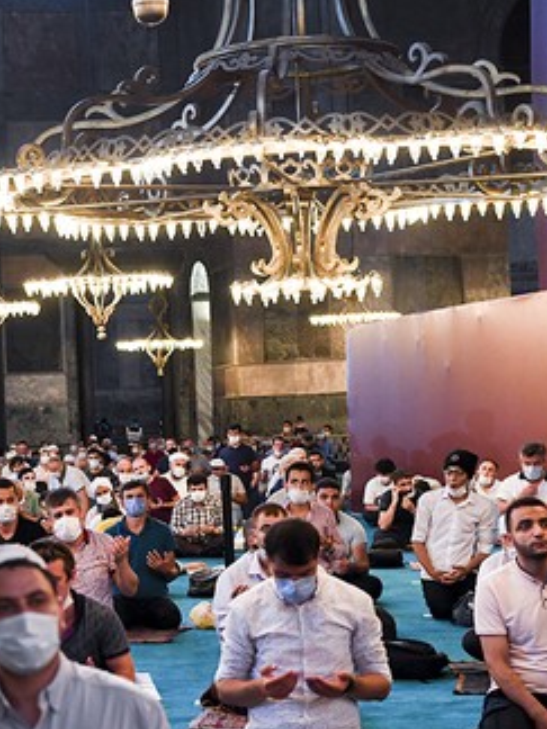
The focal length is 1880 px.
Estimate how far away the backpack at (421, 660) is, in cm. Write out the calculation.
Endpoints: (388, 658), (450, 662)
True span ≈ 34.7 cm
Span in pixels = √((450 − 388)² + (662 − 658)²) = 62 px
Distance = focal length × true span ÷ span in pixels = 1880 × 34.7 ÷ 62 = 1052.2 cm
